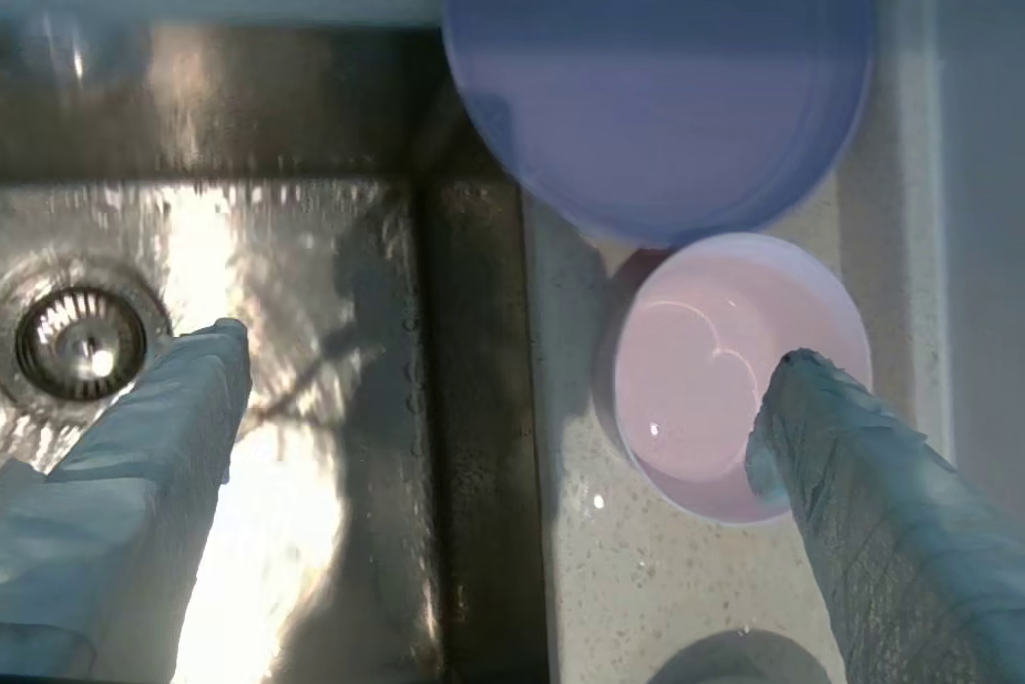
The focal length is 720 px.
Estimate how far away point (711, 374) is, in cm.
33.6
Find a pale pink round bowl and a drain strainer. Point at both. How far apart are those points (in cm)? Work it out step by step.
Pale pink round bowl: at (740, 303), depth ~ 33.0 cm
Drain strainer: at (80, 317), depth ~ 49.2 cm
Difference across the image ~ 38.4 cm
Depth difference = 49.2 - 33.0 = 16.2 cm
Total distance = sqrt(difference across the image**2 + depth difference**2) = sqrt(38.4**2 + 16.2**2) = 41.7 cm
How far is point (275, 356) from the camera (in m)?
0.514
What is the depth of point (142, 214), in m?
0.500
